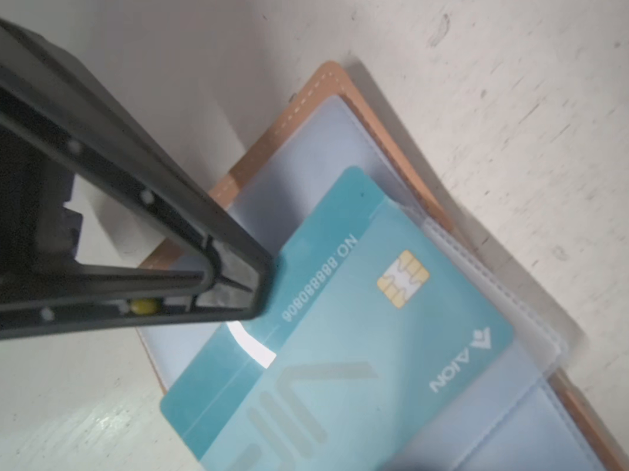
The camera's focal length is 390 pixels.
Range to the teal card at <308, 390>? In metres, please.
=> Approximately 0.097 metres
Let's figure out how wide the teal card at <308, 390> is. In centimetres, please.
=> Approximately 4.5 centimetres
